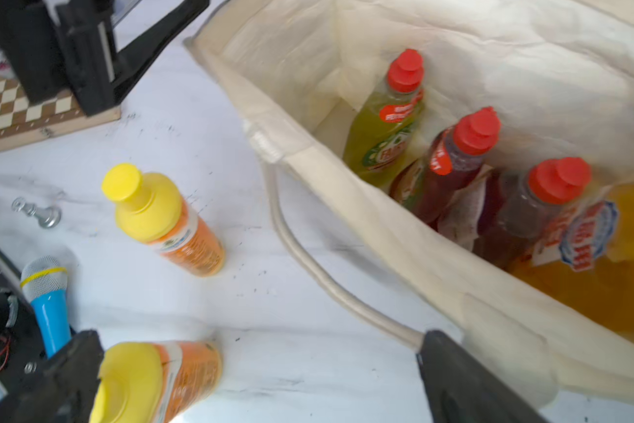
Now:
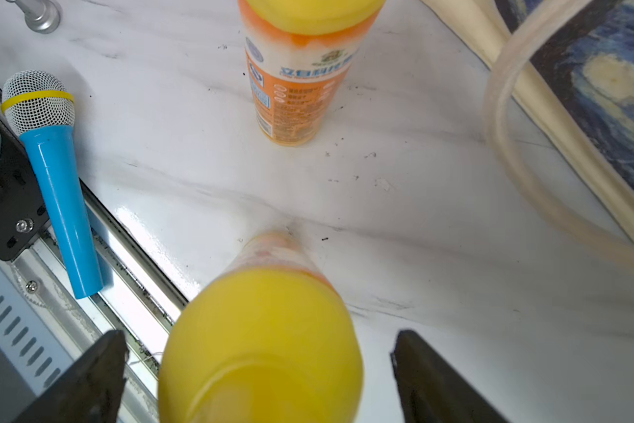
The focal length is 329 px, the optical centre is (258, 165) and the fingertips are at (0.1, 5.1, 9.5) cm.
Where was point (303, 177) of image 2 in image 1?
[220, 296]
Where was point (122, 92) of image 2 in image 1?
[98, 258]
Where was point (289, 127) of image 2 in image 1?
[194, 267]
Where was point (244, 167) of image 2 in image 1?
[180, 296]
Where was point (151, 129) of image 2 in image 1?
[118, 280]
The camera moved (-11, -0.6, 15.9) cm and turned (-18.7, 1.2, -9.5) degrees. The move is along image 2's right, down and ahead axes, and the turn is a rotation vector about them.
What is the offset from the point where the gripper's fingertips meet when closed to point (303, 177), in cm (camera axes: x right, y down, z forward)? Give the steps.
In image 1: (220, 296)
Lens distortion: small
Without the rotation = (220, 296) rotated by (18.7, -1.2, 9.5) degrees = (205, 175)
Disparity in x = 205 - 303 = -98 px
Pixels from centre = 205 - 258 = -53 px
Depth = (focal length * move right - pixels from centre * move ahead) / disparity = (329 * (-11) - (-53) * 15.9) / (-98) = (-3619 - (-842.7)) / (-98) = -2776.3 / (-98) = 28.3 cm
Right of the camera = (x - centre x) * depth / focal length = (303 - 258) * 28.3 / 329 = 3.9 cm
Down from the camera = (y - centre y) * depth / focal length = (177 - 165) * 28.3 / 329 = 1.0 cm
From the fingertips = (right, down, depth) - fingertips = (3.9, 1.0, 28.3) - (0.1, 5.1, 9.5) = (3.8, -4.1, 18.8) cm
Would closing now pinch that exact spot? no
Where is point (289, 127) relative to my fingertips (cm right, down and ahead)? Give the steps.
In image 1: (194, 267)
Lens distortion: small
Without the rotation = (194, 267) rotated by (18.7, -1.2, 9.5) degrees = (183, 145)
Disparity in x = 183 - 289 = -106 px
Pixels from centre = 183 - 258 = -75 px
Depth = (focal length * move right - pixels from centre * move ahead) / disparity = (329 * (-11) - (-75) * 15.9) / (-106) = (-3619 - (-1192.5)) / (-106) = -2426.5 / (-106) = 22.9 cm
Right of the camera ≈ 2.1 cm
Down from the camera ≈ -2.4 cm
From the fingertips = (right, down, depth) - fingertips = (2.1, -2.4, 22.9) - (0.1, 5.1, 9.5) = (2.0, -7.5, 13.4) cm
Would closing now pinch that exact spot? no
